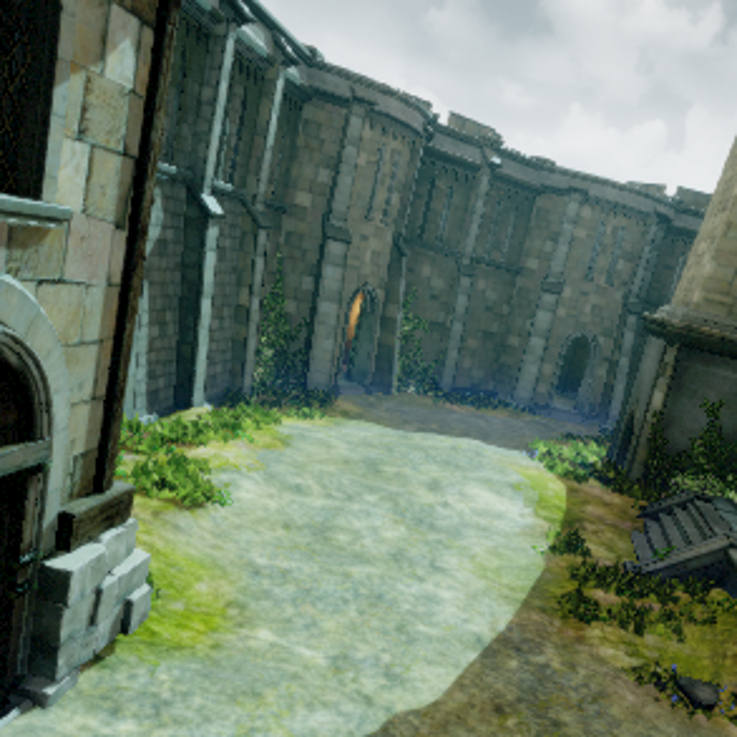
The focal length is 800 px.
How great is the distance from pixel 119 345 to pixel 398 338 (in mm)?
22899

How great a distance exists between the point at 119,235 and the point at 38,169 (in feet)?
4.88

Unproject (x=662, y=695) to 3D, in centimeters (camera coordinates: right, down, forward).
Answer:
(430, 479, 1085)

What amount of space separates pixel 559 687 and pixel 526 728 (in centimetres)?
159

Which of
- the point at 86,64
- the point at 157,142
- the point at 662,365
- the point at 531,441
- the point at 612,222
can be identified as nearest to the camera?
the point at 86,64

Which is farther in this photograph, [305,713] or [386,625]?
[386,625]

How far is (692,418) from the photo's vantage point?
21.1m

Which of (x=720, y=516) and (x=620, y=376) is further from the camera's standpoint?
(x=620, y=376)

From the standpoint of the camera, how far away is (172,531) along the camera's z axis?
509 inches

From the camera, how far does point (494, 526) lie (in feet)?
55.9

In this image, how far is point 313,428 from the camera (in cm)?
2204

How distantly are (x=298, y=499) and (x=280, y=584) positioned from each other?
12.1 feet

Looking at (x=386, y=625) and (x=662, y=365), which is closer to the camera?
(x=386, y=625)

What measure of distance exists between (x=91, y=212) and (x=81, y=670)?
4.85 meters

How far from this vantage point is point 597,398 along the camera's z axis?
1448 inches

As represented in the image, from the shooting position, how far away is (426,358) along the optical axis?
3452cm

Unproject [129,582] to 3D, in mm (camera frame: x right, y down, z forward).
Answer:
(-2694, 2492, 9397)

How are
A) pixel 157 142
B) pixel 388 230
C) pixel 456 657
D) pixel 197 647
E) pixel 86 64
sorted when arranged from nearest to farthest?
1. pixel 86 64
2. pixel 157 142
3. pixel 197 647
4. pixel 456 657
5. pixel 388 230

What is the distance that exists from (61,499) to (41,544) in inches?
23.4

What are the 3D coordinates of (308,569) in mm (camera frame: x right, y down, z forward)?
(-944, 3304, 12964)

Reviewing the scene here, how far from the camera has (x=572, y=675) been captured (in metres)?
11.2

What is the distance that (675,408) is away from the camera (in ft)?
69.5

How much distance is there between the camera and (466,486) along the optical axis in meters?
18.6
